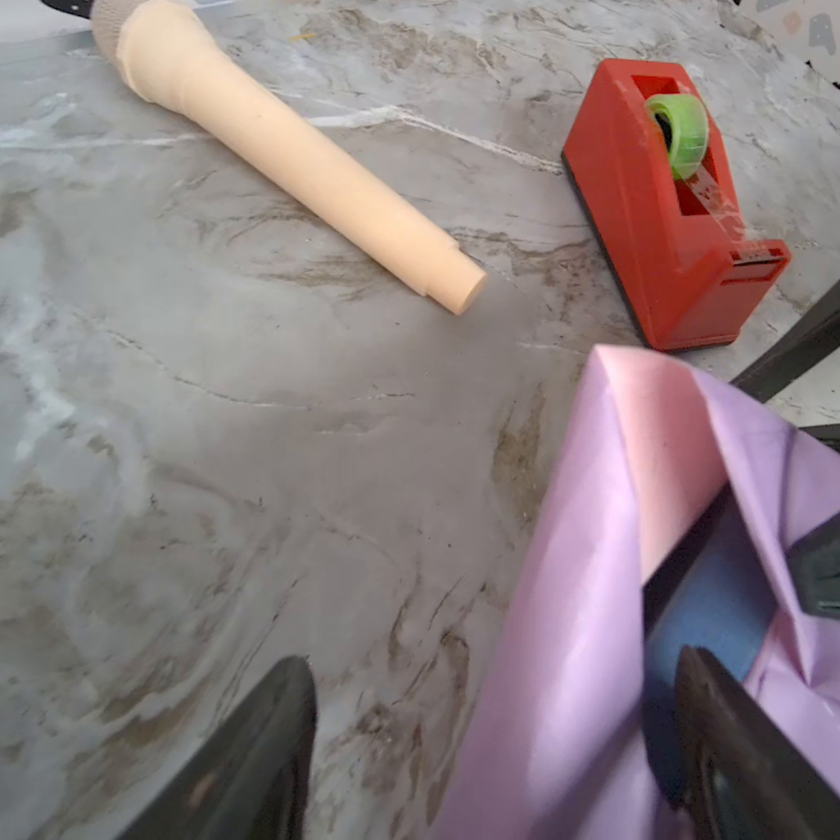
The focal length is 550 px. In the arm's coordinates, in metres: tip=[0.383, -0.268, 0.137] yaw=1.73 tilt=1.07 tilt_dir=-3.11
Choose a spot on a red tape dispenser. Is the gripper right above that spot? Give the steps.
Red tape dispenser: pixel (643, 149)
Where the gripper would land: (494, 695)
Offset right in the image: about 0.095 m
Offset up in the image: about 0.244 m
Image right, in the arm's axes = (cos(yaw), sin(yaw)) = (cos(1.73), sin(1.73)) = (-0.159, 0.987)
Image up, in the arm's axes = (-sin(yaw), cos(yaw)) = (-0.987, -0.159)
Move = offset right * image right + offset up * image up = 0.095 * (-0.159, 0.987) + 0.244 * (-0.987, -0.159) = (-0.256, 0.055) m
Target = tip + move = (0.383, -0.268) + (-0.256, 0.055) = (0.127, -0.213) m
Length of the move = sqrt((-0.256)^2 + 0.055^2) = 0.262 m
Lined up (within 0.02 m)? 0.262 >= 0.02, so no
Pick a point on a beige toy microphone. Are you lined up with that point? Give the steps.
Beige toy microphone: pixel (151, 36)
Where the gripper would land: (494, 695)
Offset right in the image: about -0.153 m
Offset up in the image: about 0.269 m
Image right, in the arm's axes = (cos(yaw), sin(yaw)) = (cos(1.73), sin(1.73)) = (-0.159, 0.987)
Image up, in the arm's axes = (-sin(yaw), cos(yaw)) = (-0.987, -0.159)
Move = offset right * image right + offset up * image up = -0.153 * (-0.159, 0.987) + 0.269 * (-0.987, -0.159) = (-0.241, -0.194) m
Target = tip + move = (0.383, -0.268) + (-0.241, -0.194) = (0.142, -0.462) m
Length of the move = sqrt((-0.241)^2 + (-0.194)^2) = 0.309 m
Lined up (within 0.02 m)? 0.309 >= 0.02, so no
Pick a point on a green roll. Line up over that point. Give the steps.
Green roll: pixel (675, 108)
Where the gripper would land: (494, 695)
Offset right in the image: about 0.107 m
Offset up in the image: about 0.255 m
Image right, in the arm's axes = (cos(yaw), sin(yaw)) = (cos(1.73), sin(1.73)) = (-0.159, 0.987)
Image up, in the arm's axes = (-sin(yaw), cos(yaw)) = (-0.987, -0.159)
Move = offset right * image right + offset up * image up = 0.107 * (-0.159, 0.987) + 0.255 * (-0.987, -0.159) = (-0.269, 0.065) m
Target = tip + move = (0.383, -0.268) + (-0.269, 0.065) = (0.114, -0.203) m
Length of the move = sqrt((-0.269)^2 + 0.065^2) = 0.277 m
Lined up before the move (within 0.02 m)? 0.277 >= 0.02, so no
